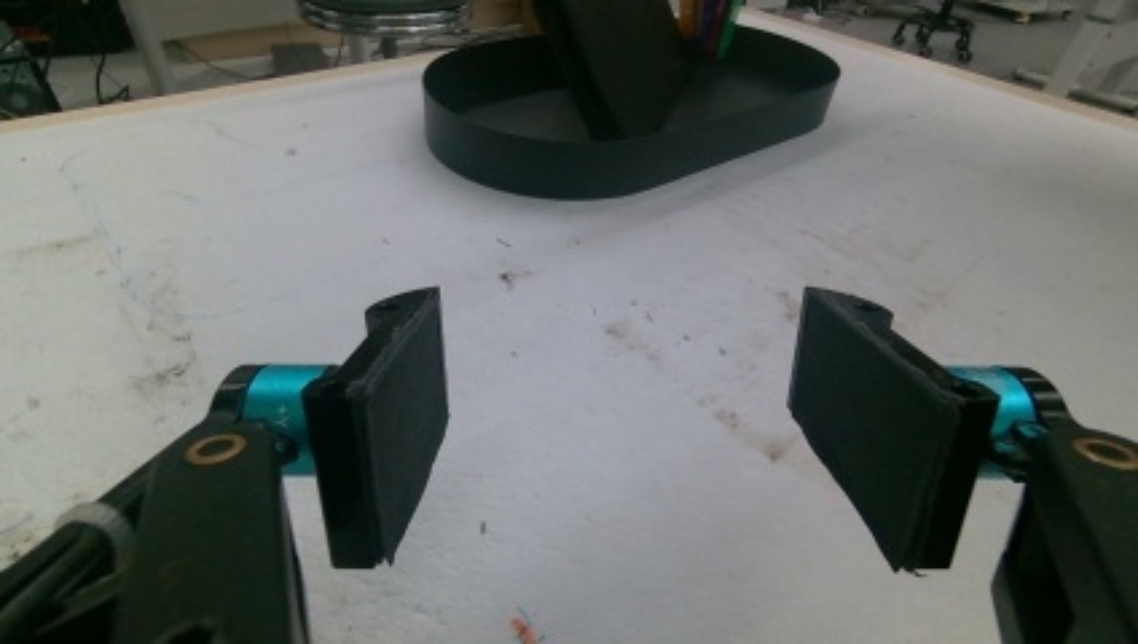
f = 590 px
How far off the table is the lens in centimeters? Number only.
14.3

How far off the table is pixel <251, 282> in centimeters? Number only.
0.0

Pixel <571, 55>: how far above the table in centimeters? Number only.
5.6

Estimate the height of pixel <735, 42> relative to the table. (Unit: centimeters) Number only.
2.0

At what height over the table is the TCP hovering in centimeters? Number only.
6.4

